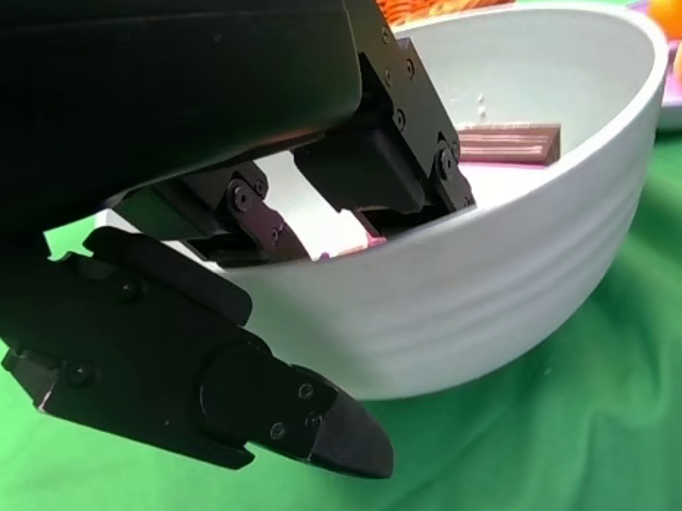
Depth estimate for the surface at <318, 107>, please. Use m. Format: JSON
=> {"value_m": 0.095}
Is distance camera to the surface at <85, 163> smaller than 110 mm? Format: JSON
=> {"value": true}
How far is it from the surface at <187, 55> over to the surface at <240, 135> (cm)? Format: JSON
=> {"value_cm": 1.3}
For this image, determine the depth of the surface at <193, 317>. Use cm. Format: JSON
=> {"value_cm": 10.8}
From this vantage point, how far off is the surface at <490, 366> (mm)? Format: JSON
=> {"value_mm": 162}
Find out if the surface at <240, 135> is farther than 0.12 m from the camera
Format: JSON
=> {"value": false}
